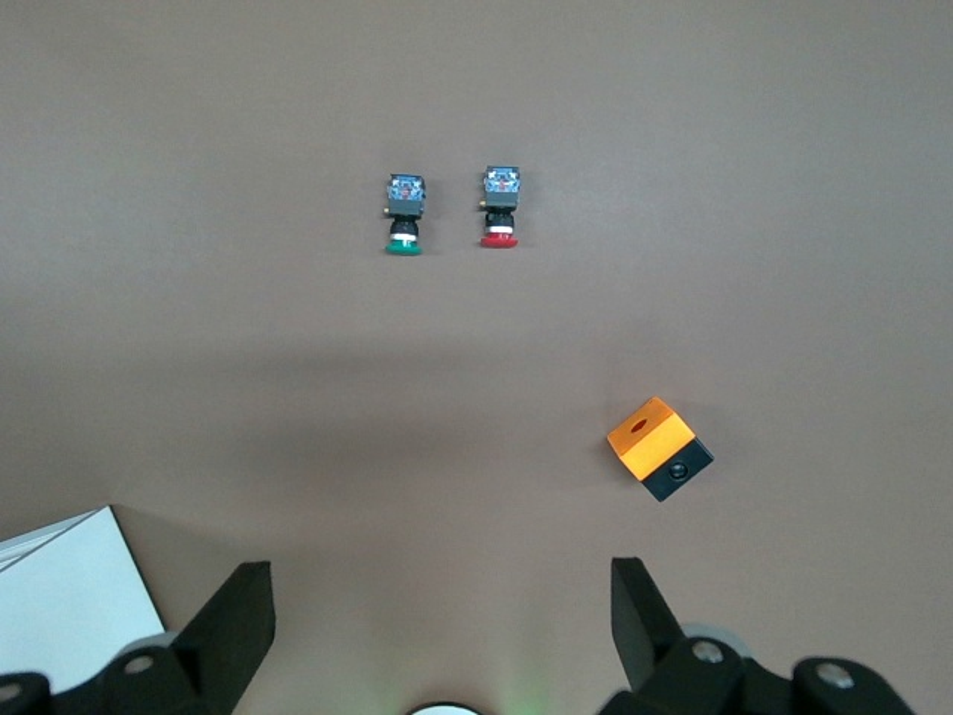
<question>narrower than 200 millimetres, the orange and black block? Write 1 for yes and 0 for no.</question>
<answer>1</answer>
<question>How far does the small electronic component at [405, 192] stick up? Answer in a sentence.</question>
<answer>As it sits, the small electronic component at [405, 192] is 26 millimetres tall.</answer>
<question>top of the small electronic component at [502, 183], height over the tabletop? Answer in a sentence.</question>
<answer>Measured up from the tabletop, the highest point of the small electronic component at [502, 183] is at 28 millimetres.</answer>
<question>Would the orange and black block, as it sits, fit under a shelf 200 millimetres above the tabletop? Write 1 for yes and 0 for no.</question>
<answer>1</answer>
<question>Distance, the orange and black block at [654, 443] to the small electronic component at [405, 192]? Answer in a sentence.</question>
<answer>The segment joining the orange and black block at [654, 443] and the small electronic component at [405, 192] has a length of 355 millimetres.</answer>
